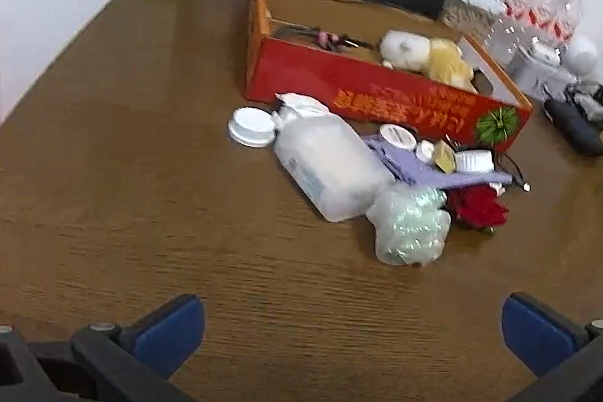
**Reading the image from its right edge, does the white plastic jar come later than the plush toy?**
yes

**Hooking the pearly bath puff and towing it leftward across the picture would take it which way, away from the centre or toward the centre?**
toward the centre

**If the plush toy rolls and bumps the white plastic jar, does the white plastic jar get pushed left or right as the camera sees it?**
left

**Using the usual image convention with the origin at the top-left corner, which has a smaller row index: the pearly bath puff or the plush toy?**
the plush toy

